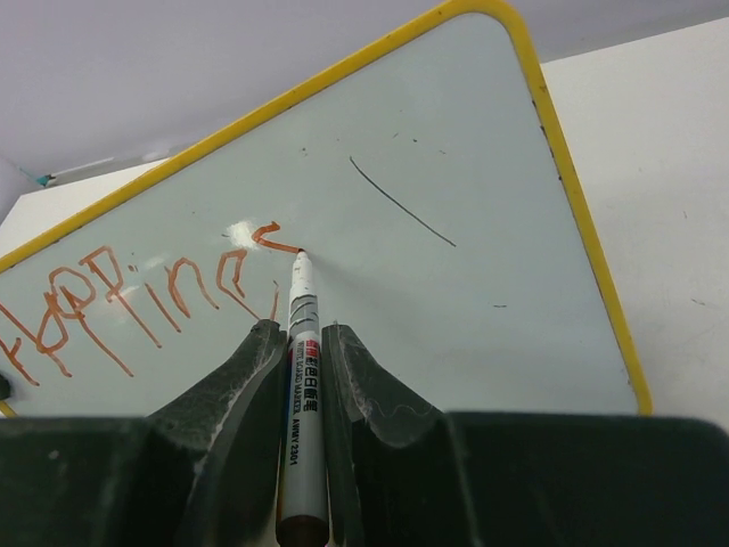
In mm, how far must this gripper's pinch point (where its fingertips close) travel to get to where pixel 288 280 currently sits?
68

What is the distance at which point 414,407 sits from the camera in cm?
8.3

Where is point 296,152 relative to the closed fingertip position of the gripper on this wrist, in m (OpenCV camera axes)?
(-0.008, -0.065, 0.042)

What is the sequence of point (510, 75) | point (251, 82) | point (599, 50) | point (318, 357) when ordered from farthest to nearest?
1. point (251, 82)
2. point (599, 50)
3. point (510, 75)
4. point (318, 357)

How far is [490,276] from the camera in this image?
0.21m

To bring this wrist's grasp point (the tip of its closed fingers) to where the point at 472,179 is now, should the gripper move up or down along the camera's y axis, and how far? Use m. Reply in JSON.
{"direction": "up", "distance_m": 0.054}

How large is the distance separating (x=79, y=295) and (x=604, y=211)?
12.67 inches

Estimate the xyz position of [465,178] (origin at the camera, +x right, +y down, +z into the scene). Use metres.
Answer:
(0.038, -0.036, 0.194)

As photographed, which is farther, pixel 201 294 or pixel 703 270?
pixel 703 270

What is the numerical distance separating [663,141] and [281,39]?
363 mm

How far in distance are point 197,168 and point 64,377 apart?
0.442 ft

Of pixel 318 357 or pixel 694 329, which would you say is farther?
pixel 694 329

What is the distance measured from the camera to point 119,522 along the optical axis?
0.03 metres

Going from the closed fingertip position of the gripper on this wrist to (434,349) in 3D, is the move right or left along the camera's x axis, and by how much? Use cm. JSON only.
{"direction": "right", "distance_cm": 4.9}

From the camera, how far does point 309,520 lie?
0.268 ft

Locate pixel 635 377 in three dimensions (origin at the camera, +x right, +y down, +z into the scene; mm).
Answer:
(119, 46, 230)

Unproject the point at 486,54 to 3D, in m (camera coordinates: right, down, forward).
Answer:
(0.042, -0.076, 0.175)

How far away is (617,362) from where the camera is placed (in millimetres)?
227

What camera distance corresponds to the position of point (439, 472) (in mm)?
34

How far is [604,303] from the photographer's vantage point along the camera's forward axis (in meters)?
0.22

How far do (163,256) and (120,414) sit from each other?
0.10 metres

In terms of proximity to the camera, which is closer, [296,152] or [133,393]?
[296,152]

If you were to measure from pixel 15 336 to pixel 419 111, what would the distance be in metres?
0.22

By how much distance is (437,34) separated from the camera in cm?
17.2

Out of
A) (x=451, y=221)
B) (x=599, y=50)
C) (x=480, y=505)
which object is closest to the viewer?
(x=480, y=505)

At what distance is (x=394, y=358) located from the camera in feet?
0.75

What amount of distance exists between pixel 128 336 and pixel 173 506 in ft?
0.70
